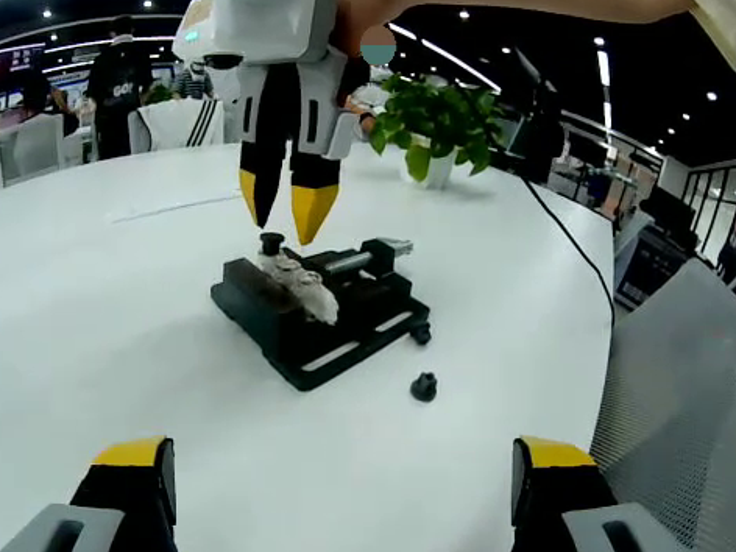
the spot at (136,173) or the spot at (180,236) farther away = the spot at (136,173)
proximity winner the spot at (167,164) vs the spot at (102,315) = the spot at (102,315)
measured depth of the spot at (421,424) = 0.192 m
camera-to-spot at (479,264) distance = 0.445 m
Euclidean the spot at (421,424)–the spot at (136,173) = 0.782 m
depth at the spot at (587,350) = 0.306 m
